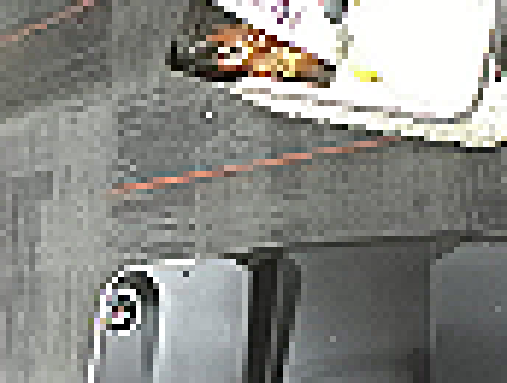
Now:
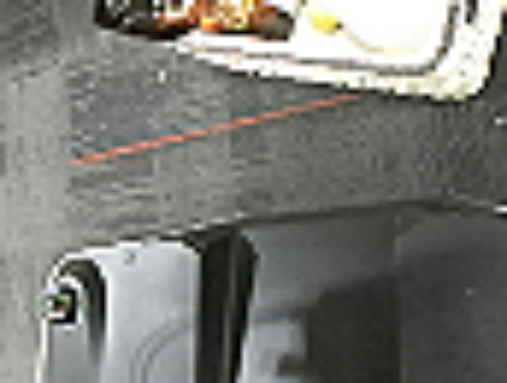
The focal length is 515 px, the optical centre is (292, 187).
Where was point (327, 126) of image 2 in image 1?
[362, 166]
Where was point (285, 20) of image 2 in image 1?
[331, 71]
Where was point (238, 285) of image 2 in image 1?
[285, 302]
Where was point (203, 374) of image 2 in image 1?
[249, 382]
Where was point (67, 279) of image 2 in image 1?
[125, 290]
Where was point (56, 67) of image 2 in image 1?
[107, 102]
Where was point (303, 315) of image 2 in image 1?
[343, 329]
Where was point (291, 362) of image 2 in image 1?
[330, 371]
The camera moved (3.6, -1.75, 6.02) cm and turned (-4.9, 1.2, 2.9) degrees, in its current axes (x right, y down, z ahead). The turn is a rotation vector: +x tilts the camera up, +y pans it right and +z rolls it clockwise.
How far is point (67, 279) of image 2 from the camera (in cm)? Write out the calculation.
In image 1: (125, 290)
Lens distortion: small
With the camera's turn undone = (125, 290) rotated by (4.9, -1.2, -2.9) degrees = (120, 254)
Disparity in x = 120 − 67 = 53 px
Pixels from centre = 120 − 292 = -172 px
Depth = (focal length × move right − pixels from centre × move ahead) ÷ disparity = (515 × 3.6 − (-172) × 6.02) ÷ 53 = (1854 − (-1035.44)) ÷ 53 = 2889.44 ÷ 53 = 54.5 cm
